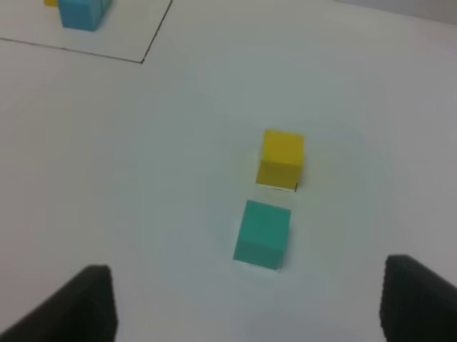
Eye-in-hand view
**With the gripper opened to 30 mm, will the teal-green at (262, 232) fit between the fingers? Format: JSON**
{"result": false}

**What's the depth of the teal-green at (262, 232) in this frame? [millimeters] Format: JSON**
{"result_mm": 357}

